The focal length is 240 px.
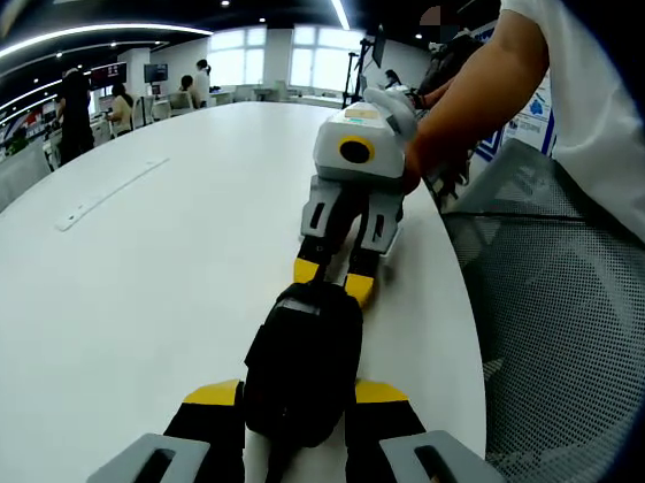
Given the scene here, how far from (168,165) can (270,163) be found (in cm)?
22.7

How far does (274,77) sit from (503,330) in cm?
619.2

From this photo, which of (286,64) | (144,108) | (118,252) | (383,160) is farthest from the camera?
(286,64)

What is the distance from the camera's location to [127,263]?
8.01 inches

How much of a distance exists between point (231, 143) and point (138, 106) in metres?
2.84

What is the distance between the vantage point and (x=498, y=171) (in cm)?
30.2

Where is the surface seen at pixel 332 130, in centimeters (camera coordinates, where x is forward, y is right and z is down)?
(17.5, 0.9, -8.6)

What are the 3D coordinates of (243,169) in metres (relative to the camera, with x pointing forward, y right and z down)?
(0.427, -0.147, -0.137)

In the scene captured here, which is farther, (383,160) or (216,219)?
(216,219)

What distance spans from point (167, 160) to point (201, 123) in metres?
0.48

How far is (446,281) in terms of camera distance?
25.8cm

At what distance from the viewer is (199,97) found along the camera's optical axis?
3223mm

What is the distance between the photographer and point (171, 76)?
3678mm

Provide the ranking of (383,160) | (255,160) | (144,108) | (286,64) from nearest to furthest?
1. (383,160)
2. (255,160)
3. (144,108)
4. (286,64)

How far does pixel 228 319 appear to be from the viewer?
180mm

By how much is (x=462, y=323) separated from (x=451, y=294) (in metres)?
0.04

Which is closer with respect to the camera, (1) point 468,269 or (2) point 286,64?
(1) point 468,269

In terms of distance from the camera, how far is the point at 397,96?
17.4 centimetres

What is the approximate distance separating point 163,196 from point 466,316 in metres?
0.45

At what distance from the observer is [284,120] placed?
3.041ft

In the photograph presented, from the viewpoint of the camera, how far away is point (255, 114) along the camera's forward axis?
3.376 ft

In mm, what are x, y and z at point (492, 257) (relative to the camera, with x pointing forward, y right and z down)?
(264, 225, 15)

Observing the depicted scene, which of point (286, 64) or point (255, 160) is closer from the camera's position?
point (255, 160)
